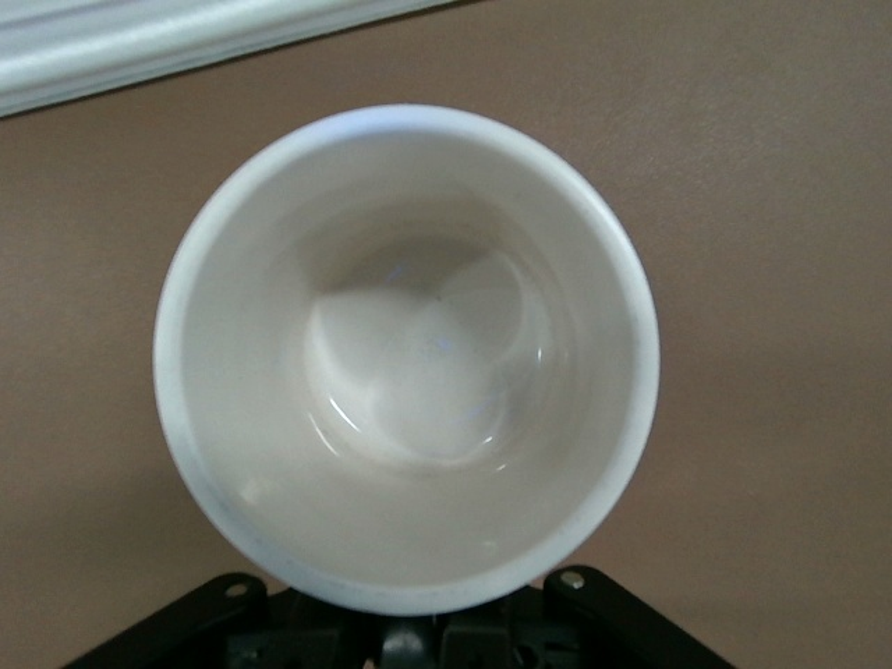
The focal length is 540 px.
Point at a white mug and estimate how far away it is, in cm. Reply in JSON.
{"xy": [407, 349], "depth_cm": 17.8}
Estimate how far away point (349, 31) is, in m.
0.199
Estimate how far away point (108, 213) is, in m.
0.200
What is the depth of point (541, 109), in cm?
19.9
